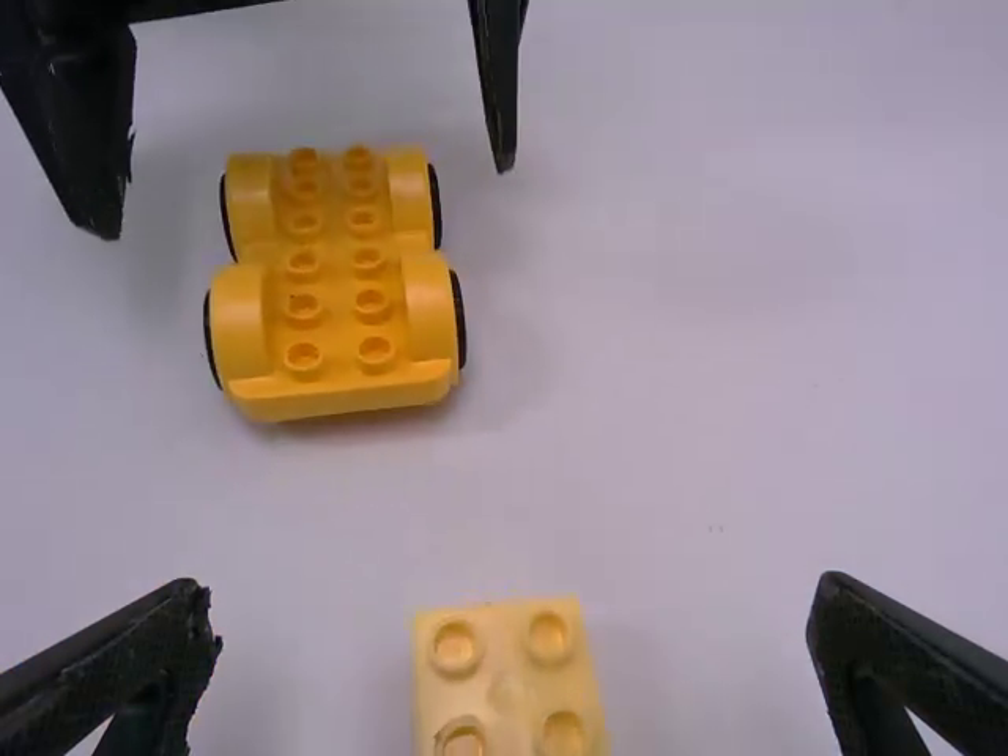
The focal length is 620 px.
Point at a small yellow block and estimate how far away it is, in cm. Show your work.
Position in the image: (507, 685)
Endpoints: (413, 676), (594, 676)
Apparent span = 594 - 413 = 181 px
Real span ≈ 3.1 cm
Depth = focal length × real span / apparent span = 620 × 3.1 / 181 = 10.6 cm
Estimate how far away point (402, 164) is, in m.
0.179
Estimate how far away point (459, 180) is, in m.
0.231
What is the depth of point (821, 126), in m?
0.282
